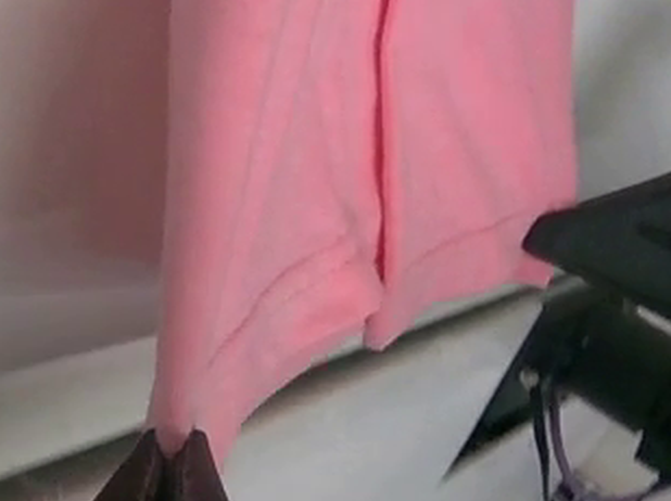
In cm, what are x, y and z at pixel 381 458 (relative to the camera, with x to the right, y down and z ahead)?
(2.1, 9.7, 39.7)

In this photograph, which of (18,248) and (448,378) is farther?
(448,378)

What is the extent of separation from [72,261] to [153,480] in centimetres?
8.8

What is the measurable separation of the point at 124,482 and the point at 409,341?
0.843 ft

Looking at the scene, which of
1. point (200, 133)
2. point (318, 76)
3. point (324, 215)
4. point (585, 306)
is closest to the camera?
point (200, 133)

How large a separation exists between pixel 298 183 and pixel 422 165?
65mm

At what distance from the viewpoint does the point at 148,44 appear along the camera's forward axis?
0.175 metres

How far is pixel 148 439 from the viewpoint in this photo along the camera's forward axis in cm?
13.3

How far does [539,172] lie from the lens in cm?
30.9

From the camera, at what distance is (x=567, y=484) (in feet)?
2.707

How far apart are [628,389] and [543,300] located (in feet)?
0.319

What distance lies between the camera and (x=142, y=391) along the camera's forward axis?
0.233 metres

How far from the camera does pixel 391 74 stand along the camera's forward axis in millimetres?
225

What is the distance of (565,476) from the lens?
2.553ft

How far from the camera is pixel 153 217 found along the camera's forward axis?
0.201m

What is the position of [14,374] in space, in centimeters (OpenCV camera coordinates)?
(-7.5, 2.9, 18.9)

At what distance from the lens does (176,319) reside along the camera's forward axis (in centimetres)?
16.1

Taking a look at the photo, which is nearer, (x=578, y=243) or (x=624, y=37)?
(x=578, y=243)

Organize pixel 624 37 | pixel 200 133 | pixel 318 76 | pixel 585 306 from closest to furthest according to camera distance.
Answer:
1. pixel 200 133
2. pixel 318 76
3. pixel 624 37
4. pixel 585 306

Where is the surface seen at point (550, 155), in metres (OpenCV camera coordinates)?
(0.072, -0.032, 0.310)

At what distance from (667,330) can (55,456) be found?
1.453ft

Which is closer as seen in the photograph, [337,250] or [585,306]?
[337,250]

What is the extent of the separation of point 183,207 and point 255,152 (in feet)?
0.063
